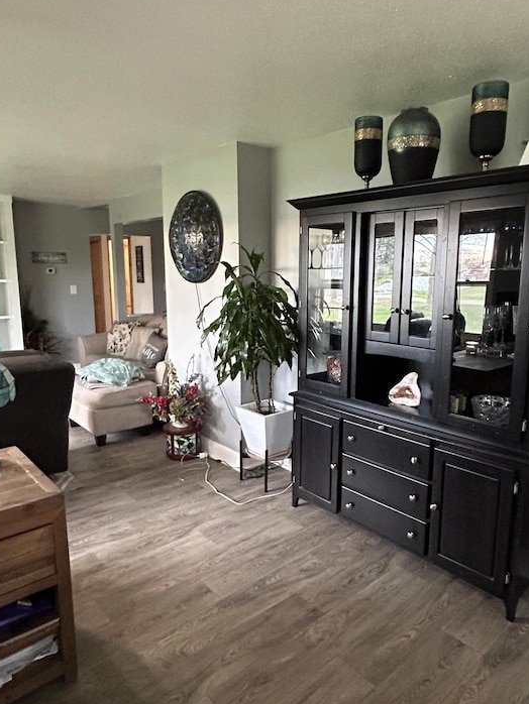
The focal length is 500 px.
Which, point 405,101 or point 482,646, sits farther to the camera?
point 405,101

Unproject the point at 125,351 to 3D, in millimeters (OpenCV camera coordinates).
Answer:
(-1478, -6, 5379)

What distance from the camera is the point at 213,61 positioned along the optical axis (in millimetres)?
2130

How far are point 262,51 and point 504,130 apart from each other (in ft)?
3.60

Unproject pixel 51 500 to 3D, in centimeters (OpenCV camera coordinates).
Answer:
(-73, 51, 173)

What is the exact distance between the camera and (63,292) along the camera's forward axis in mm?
7023

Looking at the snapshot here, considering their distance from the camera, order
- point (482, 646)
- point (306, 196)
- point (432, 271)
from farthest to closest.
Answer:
1. point (306, 196)
2. point (432, 271)
3. point (482, 646)

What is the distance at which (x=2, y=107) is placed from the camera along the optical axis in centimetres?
281

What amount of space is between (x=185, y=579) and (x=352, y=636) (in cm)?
86

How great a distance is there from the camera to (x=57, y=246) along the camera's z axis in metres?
6.90

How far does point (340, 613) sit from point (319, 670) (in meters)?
0.34

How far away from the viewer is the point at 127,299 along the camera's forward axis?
23.4 ft

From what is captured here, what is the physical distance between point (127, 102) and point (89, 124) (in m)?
0.55

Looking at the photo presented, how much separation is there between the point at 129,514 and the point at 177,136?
2477mm

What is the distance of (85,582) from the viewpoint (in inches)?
97.2

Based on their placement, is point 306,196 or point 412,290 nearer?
point 412,290

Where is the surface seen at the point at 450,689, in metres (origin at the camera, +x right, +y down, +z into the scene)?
(0.69, 1.25, 1.82)

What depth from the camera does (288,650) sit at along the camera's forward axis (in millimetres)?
2026

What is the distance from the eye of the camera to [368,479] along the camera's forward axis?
2.73 m

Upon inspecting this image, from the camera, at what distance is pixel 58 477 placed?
3.66 meters

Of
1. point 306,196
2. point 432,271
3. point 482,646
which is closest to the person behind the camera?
point 482,646

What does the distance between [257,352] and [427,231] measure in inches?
52.6
